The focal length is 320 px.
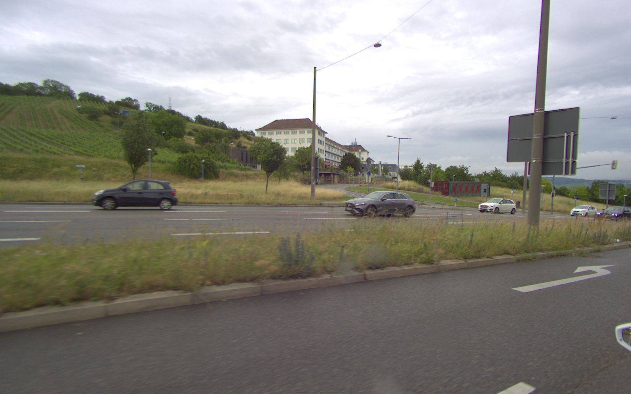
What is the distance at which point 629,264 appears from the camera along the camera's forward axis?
8.10m

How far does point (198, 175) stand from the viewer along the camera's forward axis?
5592 centimetres

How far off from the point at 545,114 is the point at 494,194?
59016mm

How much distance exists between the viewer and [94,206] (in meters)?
16.7

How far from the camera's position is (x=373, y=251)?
6.55 meters

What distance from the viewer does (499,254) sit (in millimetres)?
8283

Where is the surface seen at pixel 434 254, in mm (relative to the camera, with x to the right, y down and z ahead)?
(2592, 1171, 7192)

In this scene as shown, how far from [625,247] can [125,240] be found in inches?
601

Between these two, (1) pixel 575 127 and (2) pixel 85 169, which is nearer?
(1) pixel 575 127

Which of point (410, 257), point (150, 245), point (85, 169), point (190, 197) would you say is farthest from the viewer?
point (85, 169)

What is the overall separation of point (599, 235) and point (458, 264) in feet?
24.9

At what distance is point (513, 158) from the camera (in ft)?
42.7

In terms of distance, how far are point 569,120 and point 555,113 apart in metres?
0.64

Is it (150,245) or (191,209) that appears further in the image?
(191,209)

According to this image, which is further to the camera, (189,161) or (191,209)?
(189,161)

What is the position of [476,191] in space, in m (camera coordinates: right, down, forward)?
(32.26, -1.50, 65.74)

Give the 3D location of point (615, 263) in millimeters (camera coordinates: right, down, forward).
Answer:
(7627, 1575, 8299)

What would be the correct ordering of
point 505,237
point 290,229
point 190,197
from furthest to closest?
point 190,197, point 505,237, point 290,229

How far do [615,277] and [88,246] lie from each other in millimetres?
10449

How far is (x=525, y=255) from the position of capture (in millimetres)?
8588

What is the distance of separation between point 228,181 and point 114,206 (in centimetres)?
3154

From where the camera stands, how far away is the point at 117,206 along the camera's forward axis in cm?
1670

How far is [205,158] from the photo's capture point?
57641mm
